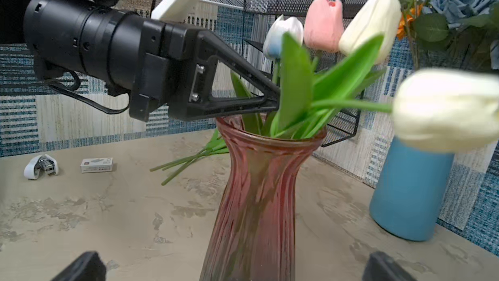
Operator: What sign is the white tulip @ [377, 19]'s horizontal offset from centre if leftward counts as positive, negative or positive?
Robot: Negative
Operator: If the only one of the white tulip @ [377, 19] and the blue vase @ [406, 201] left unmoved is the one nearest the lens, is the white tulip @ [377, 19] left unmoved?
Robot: Yes
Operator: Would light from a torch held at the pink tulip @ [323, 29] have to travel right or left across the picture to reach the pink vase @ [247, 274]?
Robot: Left
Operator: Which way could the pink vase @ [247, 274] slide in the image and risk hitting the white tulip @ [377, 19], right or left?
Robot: Right
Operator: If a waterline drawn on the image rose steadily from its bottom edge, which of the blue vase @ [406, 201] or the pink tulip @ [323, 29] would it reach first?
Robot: The blue vase
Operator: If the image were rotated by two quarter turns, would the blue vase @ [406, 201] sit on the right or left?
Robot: Left
